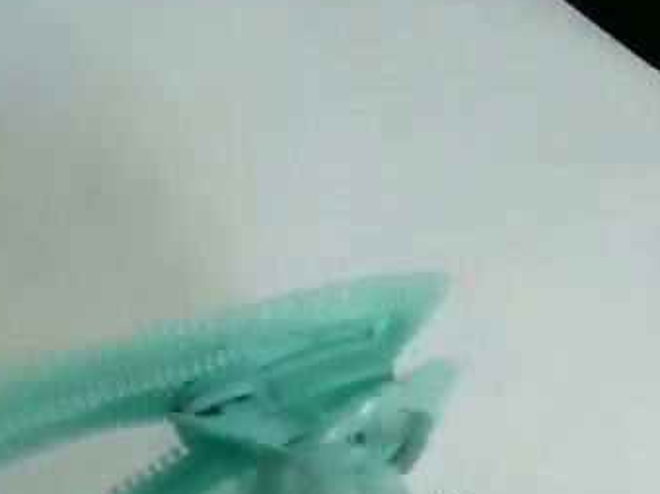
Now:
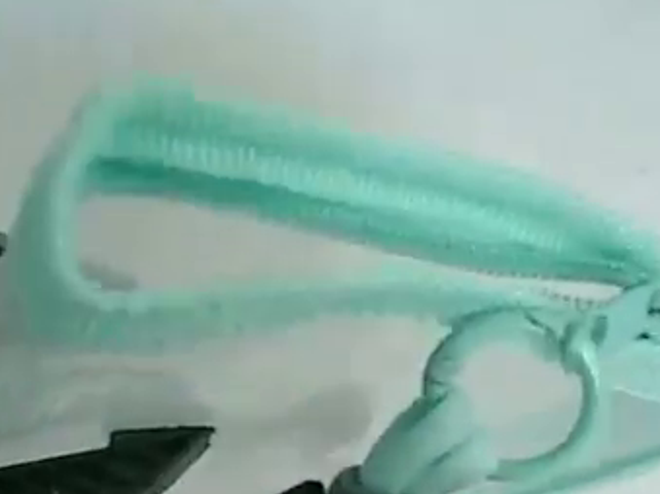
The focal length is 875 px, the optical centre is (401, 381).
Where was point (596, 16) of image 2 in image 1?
[325, 145]
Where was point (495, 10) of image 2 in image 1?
[212, 155]
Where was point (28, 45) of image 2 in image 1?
out of view
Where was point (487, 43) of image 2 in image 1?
[209, 192]
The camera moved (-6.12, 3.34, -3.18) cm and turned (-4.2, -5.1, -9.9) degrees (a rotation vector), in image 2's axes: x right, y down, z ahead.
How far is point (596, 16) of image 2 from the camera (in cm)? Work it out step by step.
Match in image 1: (325, 145)
Lens distortion: small
With the camera's turn undone = (325, 145) rotated by (4.2, 5.1, 9.9) degrees = (450, 72)
Shift in x = 450 − 596 = -146 px
Pixels from centre = 450 − 401 = 49 px
Depth = (focal length × move right − pixels from centre × move ahead) ÷ shift = (875 × (-6.12) − 49 × (-3.18)) ÷ (-146) = (-5355 − (-155.82)) ÷ (-146) = -5199.18 ÷ (-146) = 35.6 cm
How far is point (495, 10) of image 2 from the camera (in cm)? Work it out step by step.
Match in image 1: (212, 155)
Lens distortion: small
With the camera's turn undone = (212, 155) rotated by (4.2, 5.1, 9.9) degrees = (336, 66)
Shift in x = 336 − 495 = -159 px
Pixels from centre = 336 − 401 = -65 px
Depth = (focal length × move right − pixels from centre × move ahead) ÷ shift = (875 × (-6.12) − (-65) × (-3.18)) ÷ (-159) = (-5355 − 206.7) ÷ (-159) = -5561.7 ÷ (-159) = 35.0 cm
